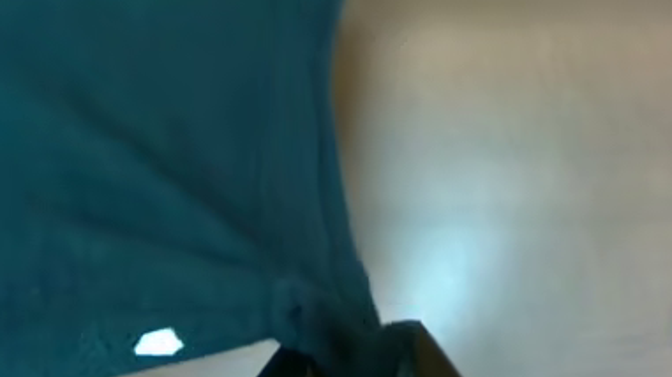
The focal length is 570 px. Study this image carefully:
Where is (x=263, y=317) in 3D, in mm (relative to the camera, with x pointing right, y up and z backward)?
(-51, -91, -418)

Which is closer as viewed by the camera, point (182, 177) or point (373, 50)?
point (182, 177)

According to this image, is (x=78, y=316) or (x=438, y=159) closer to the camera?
(x=78, y=316)

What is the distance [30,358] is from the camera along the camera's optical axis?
1.368ft

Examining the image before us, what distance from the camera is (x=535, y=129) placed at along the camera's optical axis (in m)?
0.443

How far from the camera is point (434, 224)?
0.439 metres

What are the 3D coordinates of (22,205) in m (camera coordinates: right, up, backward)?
(-0.221, -0.011, -0.412)

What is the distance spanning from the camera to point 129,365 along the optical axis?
427 millimetres

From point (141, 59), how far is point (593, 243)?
0.355m

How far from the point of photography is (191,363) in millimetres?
436

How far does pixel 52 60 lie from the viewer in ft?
1.346

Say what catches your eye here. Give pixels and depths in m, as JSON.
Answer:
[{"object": "small white logo", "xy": [157, 342], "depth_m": 0.420}, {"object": "T-shirt", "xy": [46, 143], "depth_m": 0.411}]

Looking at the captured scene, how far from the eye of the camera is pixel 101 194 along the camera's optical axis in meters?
0.411

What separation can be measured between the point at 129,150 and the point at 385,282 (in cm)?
20.9

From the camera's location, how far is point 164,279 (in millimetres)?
413

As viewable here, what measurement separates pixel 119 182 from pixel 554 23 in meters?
0.364

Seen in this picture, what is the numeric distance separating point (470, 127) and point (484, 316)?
145mm
